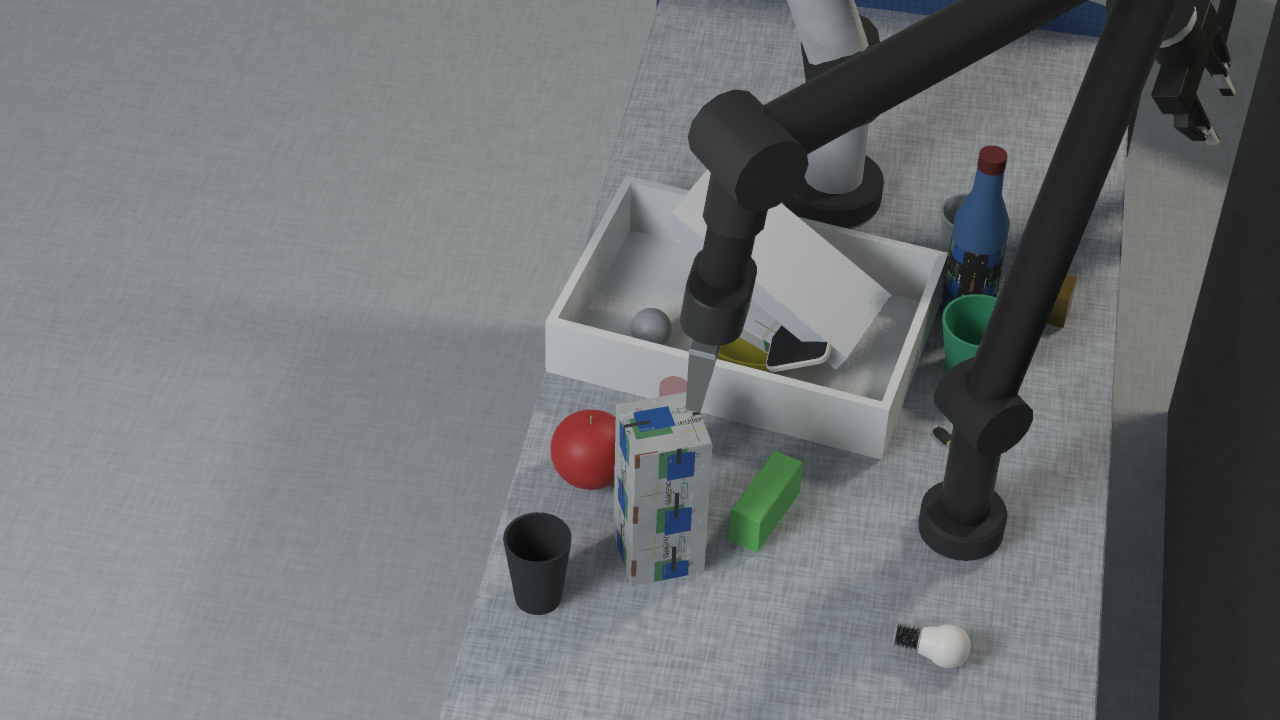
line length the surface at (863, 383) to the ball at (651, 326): 0.24 m
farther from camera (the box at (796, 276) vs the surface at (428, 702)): The surface at (428, 702)
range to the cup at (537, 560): 2.28 m
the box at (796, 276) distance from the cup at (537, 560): 0.43 m
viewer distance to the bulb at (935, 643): 2.21 m
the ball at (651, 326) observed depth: 2.50 m
